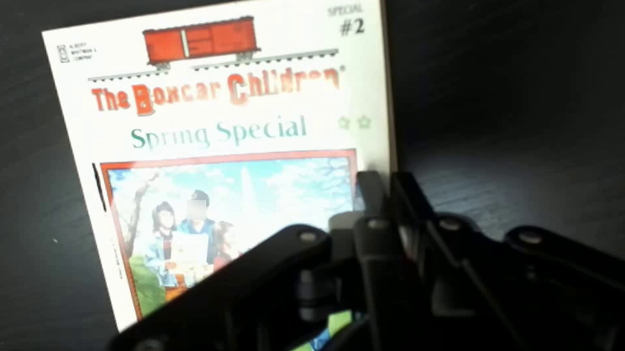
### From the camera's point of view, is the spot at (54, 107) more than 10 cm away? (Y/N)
Y

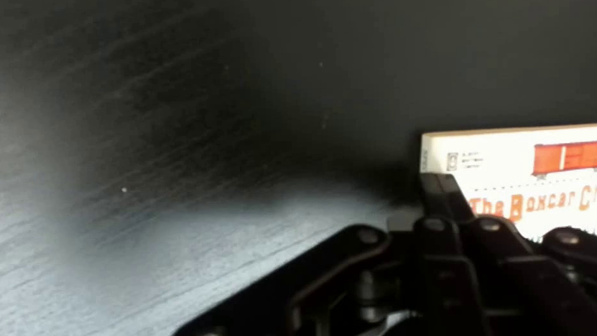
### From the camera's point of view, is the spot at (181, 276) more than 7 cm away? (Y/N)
Y

